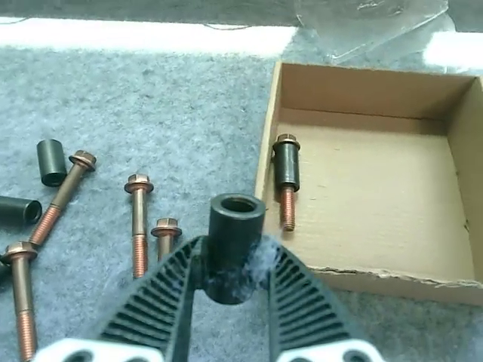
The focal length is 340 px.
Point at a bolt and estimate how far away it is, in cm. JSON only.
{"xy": [83, 160], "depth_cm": 25.3}
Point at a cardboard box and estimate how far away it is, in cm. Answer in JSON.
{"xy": [389, 204], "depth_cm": 24.7}
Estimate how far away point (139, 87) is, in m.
0.313
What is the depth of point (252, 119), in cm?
29.2
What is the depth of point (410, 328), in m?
0.207
